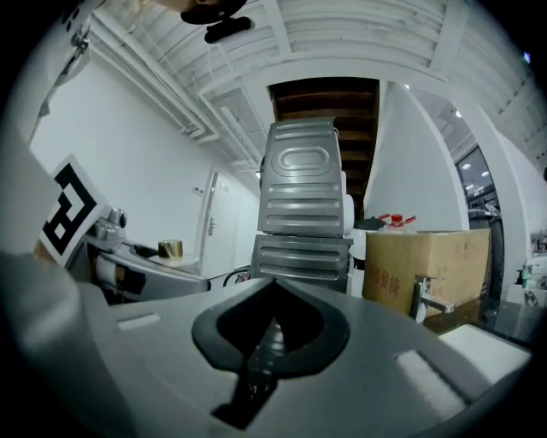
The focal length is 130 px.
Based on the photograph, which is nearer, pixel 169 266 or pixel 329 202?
pixel 169 266

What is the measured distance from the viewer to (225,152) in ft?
7.590

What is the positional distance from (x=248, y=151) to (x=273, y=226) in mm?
1871

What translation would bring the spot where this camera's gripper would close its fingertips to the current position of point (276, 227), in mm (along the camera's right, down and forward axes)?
(15, 1, 585)

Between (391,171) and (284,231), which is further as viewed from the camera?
(391,171)

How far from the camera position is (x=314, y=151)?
2.345 feet

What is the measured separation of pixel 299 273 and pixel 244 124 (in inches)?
84.73

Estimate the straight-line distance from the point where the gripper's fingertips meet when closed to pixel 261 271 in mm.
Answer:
613

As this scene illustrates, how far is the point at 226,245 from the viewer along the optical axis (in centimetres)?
251.5

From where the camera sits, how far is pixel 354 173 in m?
1.644

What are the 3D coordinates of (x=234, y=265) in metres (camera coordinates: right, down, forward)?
(-0.927, 1.111, 2.784)

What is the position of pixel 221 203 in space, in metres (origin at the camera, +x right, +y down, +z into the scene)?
(-1.021, -0.268, 2.360)

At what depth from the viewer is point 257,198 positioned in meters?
3.781

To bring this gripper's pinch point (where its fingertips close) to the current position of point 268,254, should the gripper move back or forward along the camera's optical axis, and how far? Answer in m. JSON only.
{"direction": "forward", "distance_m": 0.569}

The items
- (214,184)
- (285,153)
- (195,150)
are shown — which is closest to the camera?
(285,153)

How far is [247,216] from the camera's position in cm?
329.1

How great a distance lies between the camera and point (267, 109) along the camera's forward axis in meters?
1.304

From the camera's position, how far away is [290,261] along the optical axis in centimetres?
63.9

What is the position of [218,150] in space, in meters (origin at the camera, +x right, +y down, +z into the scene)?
(-1.077, -1.274, 2.179)

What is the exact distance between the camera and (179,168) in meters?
1.513

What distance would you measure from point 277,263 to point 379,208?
1689 millimetres

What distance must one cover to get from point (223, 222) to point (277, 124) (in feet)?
6.767

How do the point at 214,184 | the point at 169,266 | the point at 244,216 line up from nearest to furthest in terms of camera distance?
the point at 169,266, the point at 214,184, the point at 244,216

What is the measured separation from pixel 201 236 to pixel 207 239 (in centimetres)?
11.8

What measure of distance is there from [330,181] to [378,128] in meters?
1.399

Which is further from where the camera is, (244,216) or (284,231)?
(244,216)

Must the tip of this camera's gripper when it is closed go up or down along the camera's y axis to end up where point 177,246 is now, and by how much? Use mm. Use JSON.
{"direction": "up", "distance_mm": 20}
